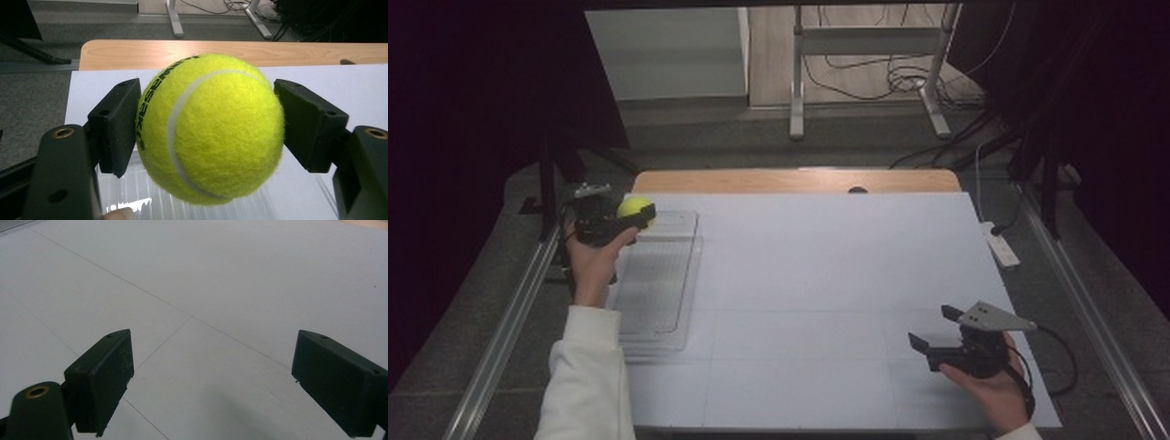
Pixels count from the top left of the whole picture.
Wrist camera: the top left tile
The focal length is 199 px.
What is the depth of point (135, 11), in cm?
158.3
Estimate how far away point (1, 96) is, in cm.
89.6
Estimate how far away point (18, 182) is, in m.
0.064
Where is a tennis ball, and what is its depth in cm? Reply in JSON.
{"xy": [210, 127], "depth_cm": 5.9}
